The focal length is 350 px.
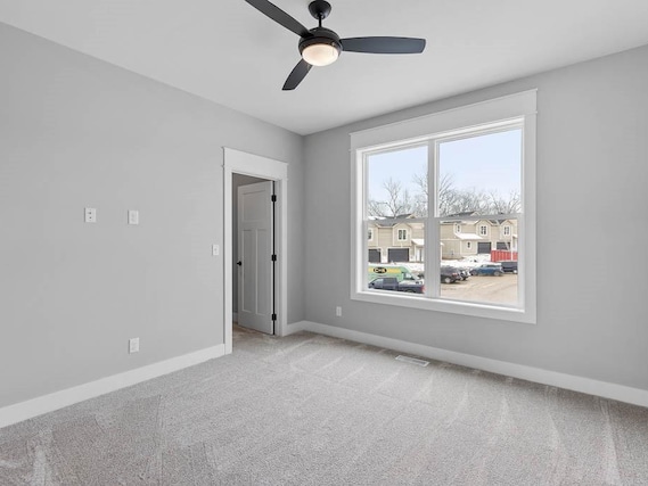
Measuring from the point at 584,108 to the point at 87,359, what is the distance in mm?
4501

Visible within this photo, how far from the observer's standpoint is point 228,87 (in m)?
3.36

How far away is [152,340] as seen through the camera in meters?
3.23

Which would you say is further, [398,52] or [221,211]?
[221,211]

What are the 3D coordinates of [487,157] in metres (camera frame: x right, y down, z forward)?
(1.64, -0.85, 3.47)

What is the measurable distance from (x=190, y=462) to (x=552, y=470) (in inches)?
79.4

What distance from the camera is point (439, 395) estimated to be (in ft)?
9.28

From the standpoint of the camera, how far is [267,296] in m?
4.73

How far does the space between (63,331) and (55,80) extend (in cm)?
190

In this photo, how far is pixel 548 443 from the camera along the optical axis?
215 cm

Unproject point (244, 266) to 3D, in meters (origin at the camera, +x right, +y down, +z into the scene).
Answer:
(-1.16, 0.35, 5.12)

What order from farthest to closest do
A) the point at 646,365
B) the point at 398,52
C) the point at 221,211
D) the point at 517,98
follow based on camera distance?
the point at 221,211 > the point at 517,98 > the point at 646,365 > the point at 398,52

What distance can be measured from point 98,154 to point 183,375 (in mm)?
2078

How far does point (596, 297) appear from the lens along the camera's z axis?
2.78 m

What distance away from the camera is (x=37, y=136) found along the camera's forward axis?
8.36 feet

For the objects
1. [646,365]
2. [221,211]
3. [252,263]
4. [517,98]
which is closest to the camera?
[646,365]

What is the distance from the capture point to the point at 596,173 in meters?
2.78

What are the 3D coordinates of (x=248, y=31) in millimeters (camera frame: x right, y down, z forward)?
(-531, -1503, 2479)

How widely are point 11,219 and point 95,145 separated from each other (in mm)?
817

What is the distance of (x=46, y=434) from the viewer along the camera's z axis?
2.28 m

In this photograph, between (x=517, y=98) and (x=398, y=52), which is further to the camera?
(x=517, y=98)

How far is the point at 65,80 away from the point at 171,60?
2.59 ft

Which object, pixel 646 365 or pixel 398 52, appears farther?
pixel 646 365
